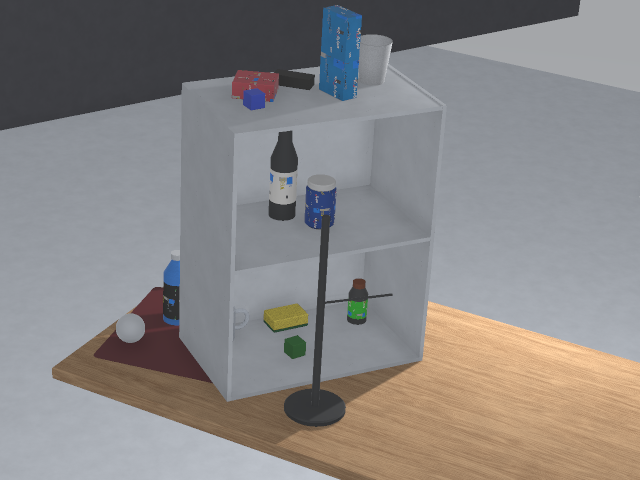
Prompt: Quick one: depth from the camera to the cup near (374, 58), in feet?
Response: 10.4 feet

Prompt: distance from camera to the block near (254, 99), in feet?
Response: 10.0 feet

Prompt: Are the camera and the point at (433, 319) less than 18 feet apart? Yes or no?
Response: yes

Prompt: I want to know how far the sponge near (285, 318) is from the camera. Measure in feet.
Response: 11.4 feet

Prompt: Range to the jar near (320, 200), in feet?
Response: 10.6 feet

